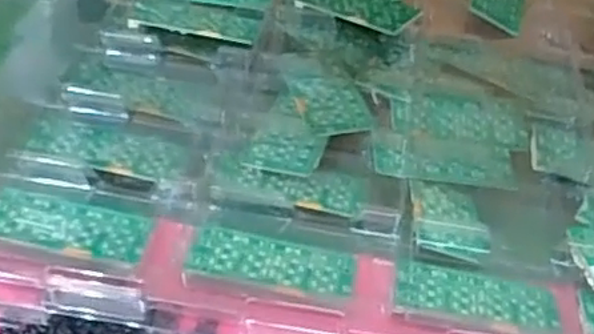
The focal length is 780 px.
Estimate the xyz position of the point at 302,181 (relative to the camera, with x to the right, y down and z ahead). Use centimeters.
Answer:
(0.4, 0.9, 49.3)

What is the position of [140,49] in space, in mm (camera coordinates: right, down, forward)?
(-113, -85, 572)

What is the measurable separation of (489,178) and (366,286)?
126 mm

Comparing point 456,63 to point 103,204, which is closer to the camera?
point 103,204

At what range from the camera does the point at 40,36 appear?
0.570m

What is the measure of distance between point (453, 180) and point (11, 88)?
0.293 m

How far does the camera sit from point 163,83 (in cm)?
55.5

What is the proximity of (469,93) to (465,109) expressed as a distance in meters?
0.018

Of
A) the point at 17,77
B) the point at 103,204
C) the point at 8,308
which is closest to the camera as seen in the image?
the point at 8,308

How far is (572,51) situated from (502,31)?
2.30 inches

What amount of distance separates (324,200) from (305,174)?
0.078ft

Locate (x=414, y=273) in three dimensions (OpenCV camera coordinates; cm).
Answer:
(6.7, 6.0, 44.0)

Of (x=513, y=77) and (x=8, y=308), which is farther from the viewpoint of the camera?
(x=513, y=77)

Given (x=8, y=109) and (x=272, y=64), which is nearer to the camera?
(x=8, y=109)

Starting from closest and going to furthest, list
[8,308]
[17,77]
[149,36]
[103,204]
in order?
[8,308], [103,204], [17,77], [149,36]

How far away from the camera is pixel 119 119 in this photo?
52.3 centimetres

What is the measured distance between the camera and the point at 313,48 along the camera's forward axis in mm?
596

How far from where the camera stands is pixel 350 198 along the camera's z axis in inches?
19.27

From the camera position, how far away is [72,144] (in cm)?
49.8

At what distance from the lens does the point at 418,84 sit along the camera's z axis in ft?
1.817

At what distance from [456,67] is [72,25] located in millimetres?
286

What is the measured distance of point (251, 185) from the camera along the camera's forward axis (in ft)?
1.587

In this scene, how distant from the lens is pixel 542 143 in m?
0.533
